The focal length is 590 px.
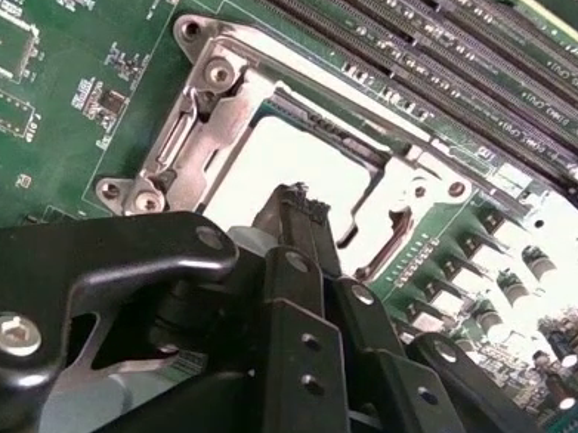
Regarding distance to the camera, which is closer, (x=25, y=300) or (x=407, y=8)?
(x=25, y=300)

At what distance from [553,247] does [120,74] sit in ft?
0.493

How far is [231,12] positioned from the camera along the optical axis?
163 millimetres

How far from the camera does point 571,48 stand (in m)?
0.170

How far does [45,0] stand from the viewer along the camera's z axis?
0.159 m

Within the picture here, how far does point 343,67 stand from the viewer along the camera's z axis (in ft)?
0.555

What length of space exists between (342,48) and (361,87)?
0.013 m

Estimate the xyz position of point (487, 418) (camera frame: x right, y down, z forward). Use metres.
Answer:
(0.035, 0.036, 0.104)

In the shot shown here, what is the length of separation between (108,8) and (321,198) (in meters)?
0.081

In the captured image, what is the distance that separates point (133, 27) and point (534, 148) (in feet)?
0.402

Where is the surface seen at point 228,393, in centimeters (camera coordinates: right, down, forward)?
(-0.9, 2.5, 8.2)

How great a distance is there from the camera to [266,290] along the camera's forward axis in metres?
0.108

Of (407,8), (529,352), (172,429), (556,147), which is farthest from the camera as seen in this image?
(529,352)

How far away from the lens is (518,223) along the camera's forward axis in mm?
194

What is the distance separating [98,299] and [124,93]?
0.097 metres

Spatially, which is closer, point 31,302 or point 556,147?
point 31,302

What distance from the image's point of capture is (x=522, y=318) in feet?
0.705

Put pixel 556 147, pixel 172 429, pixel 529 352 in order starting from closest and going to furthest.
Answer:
pixel 172 429 < pixel 556 147 < pixel 529 352

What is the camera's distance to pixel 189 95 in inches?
6.57

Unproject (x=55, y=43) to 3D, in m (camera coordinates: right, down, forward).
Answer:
(-0.066, -0.049, 0.164)

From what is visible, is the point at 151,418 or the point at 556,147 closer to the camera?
the point at 151,418

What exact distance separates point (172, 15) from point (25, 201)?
0.077m

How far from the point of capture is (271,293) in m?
0.106
